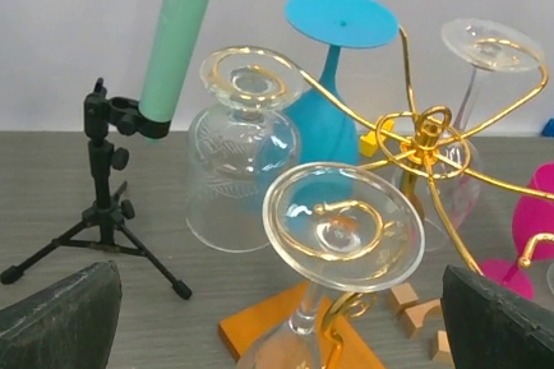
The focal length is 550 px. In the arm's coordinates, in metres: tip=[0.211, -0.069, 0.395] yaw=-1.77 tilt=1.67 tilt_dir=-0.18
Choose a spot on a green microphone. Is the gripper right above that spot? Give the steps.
Green microphone: at (164, 79)
Where the gripper would land: below the picture
Offset right in the picture ~ -0.079 m
Offset up in the picture ~ 0.306 m
Picture right, in the arm's axes = (cos(yaw), sin(yaw)) = (cos(-1.77), sin(-1.77)) = (-0.198, -0.980)
Picture up, in the arm's axes = (-sin(yaw), cos(yaw)) = (0.980, -0.198)
Move = offset right * picture right + offset up * picture up = -0.079 * (-0.198, -0.980) + 0.306 * (0.980, -0.198) = (0.316, 0.017) m
Target = tip + move = (0.211, -0.069) + (0.316, 0.017) = (0.527, -0.052) m
Length of the move = sqrt(0.316**2 + 0.017**2) = 0.316 m
Lined up (within 0.02 m)? 0.316 >= 0.02, so no
